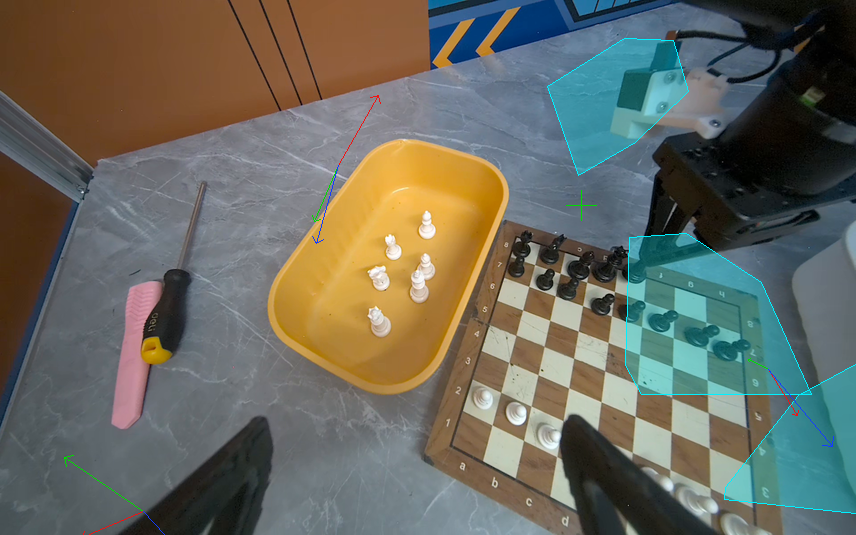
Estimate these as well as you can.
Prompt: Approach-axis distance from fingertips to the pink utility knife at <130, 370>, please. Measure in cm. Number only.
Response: 16.1

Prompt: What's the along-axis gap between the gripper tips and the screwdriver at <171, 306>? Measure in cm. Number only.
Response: 20.5

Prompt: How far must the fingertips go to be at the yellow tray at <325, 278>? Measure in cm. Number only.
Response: 25.4

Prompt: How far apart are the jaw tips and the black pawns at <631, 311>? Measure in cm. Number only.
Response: 26.1

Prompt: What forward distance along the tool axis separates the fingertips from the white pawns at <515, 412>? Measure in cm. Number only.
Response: 9.7

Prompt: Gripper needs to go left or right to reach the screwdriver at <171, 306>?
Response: left

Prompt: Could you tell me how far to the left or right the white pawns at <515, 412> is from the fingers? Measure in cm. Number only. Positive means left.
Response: -7.9

